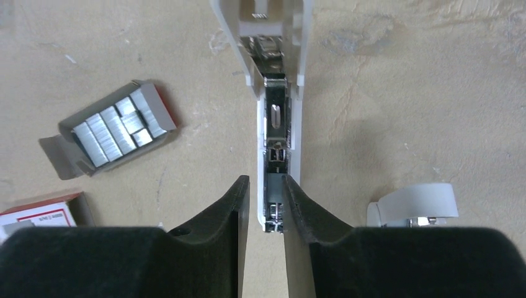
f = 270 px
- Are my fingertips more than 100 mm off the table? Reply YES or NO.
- NO
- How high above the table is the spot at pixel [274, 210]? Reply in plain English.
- It's 29 mm up.
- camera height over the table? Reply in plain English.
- It's 189 mm up.
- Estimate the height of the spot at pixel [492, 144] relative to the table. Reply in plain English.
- It's 0 mm up.
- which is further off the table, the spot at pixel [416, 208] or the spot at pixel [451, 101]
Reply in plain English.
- The spot at pixel [416, 208] is higher.
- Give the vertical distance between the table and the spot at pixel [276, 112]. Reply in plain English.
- Its height is 45 mm.
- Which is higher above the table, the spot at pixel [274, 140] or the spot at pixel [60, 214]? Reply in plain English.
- It's the spot at pixel [274, 140].
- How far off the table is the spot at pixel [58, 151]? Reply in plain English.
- It's 18 mm up.
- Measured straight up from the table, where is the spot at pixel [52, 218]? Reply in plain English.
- It's 16 mm up.
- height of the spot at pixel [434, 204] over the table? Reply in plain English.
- It's 66 mm up.
